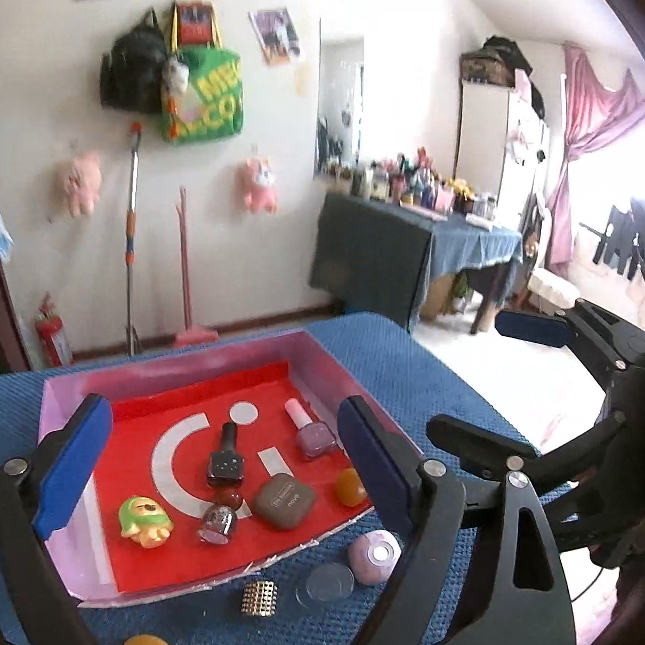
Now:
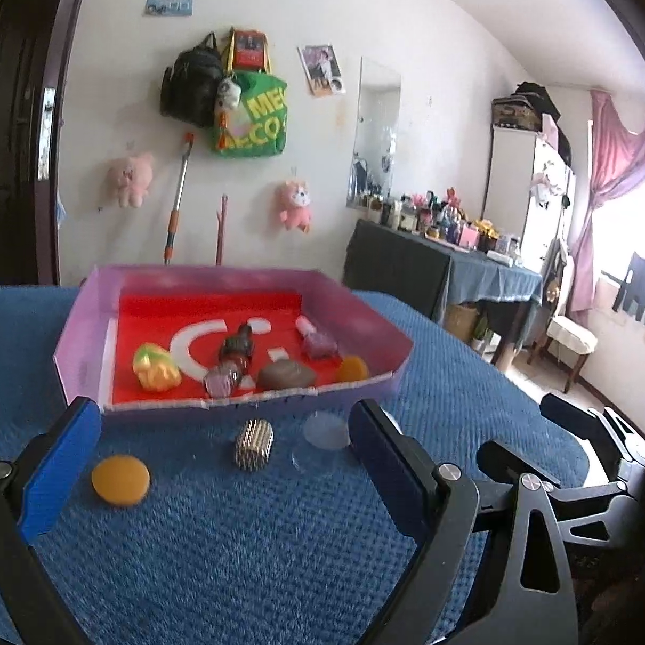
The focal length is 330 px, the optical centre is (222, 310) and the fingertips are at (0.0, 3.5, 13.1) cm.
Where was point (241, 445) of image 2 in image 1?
[248, 611]
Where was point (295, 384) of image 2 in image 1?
[294, 520]
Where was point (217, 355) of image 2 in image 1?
[205, 477]
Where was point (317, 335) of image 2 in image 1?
[312, 426]
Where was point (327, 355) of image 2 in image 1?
[324, 452]
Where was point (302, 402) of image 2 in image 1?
[303, 547]
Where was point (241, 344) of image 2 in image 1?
[229, 467]
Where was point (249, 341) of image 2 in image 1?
[237, 453]
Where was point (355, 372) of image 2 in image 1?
[354, 491]
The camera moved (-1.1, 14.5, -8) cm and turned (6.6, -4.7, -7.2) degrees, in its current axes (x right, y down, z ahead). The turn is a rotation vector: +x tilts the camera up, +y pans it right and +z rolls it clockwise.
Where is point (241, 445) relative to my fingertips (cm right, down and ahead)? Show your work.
Same point in image 1: (248, 611)
Lens distortion: too large to triangulate
Estimated depth ≈ 21.8 cm
Right of the camera ≈ 1.4 cm
Down from the camera ≈ 9.5 cm
Offset = (right, down, depth) - fingertips = (1.4, 9.5, 21.8) - (0.0, 3.5, 13.1) = (1.4, 6.0, 8.7) cm
Between the fingers? no
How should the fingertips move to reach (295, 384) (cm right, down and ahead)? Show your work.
Same point in image 1: (294, 520)
Lens distortion: too large to triangulate
Estimated depth ≈ 29.4 cm
Right of the camera ≈ 6.7 cm
Down from the camera ≈ 6.8 cm
Offset = (right, down, depth) - fingertips = (6.7, 6.8, 29.4) - (0.0, 3.5, 13.1) = (6.7, 3.3, 16.3) cm
Between the fingers? no
